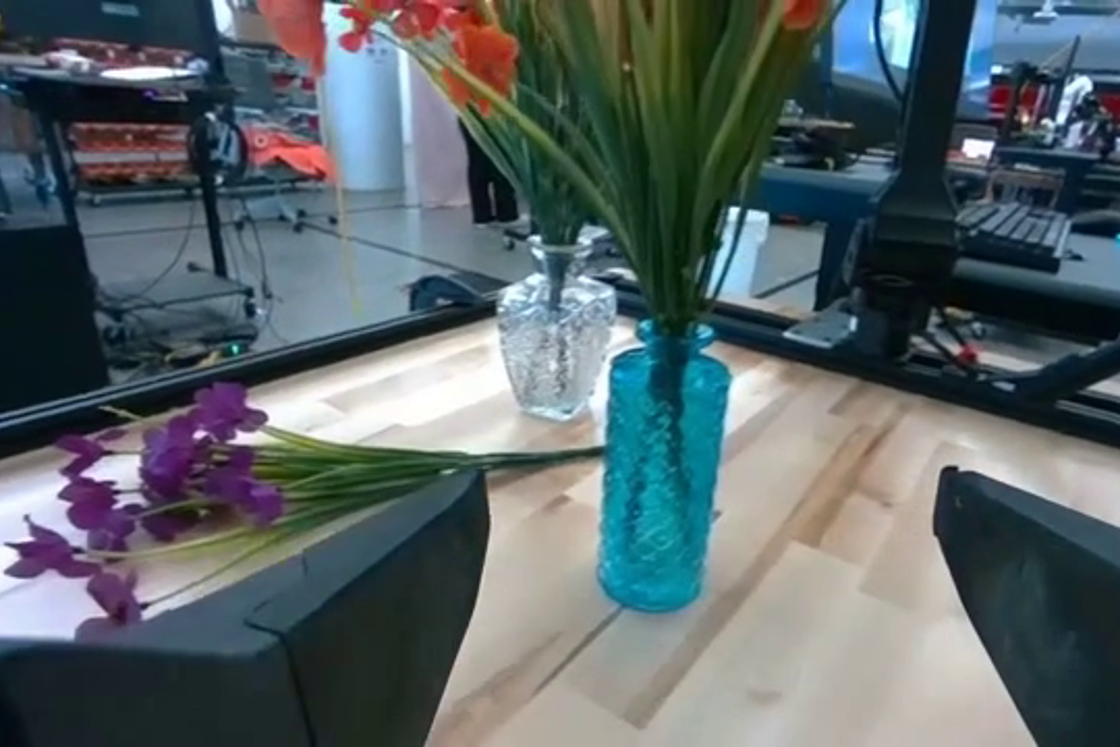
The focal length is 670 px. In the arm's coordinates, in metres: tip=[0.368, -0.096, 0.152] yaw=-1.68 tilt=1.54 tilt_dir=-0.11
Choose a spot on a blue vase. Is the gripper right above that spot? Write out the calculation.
Blue vase: at (664, 478)
Spot straight below the gripper: below the image
Error right in the image: about 0.006 m
Error up in the image: about 0.167 m
Image right, in the arm's axes = (cos(yaw), sin(yaw)) = (cos(-1.68), sin(-1.68)) = (-0.109, -0.994)
Image up, in the arm's axes = (-sin(yaw), cos(yaw)) = (0.994, -0.109)
Move = error right * image right + error up * image up = 0.006 * (-0.109, -0.994) + 0.167 * (0.994, -0.109) = (0.165, -0.024) m
New position = tip + move = (0.368, -0.096) + (0.165, -0.024) = (0.533, -0.120) m
Distance to move = sqrt(0.165^2 + (-0.024)^2) = 0.167 m
Lined up (within 0.02 m)? 0.167 >= 0.02, so no
